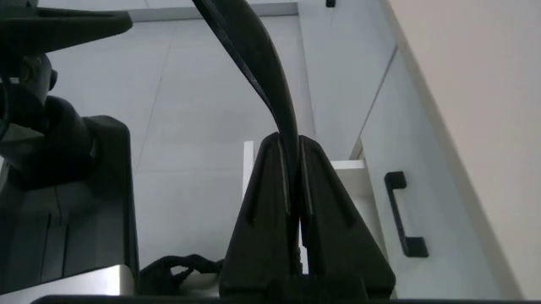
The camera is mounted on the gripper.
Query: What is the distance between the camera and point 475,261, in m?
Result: 0.198
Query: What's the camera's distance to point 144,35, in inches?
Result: 68.8
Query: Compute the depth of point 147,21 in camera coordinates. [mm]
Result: 1811
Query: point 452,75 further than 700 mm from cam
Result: no
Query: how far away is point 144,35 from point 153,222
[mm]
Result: 1253
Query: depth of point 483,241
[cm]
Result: 19.2
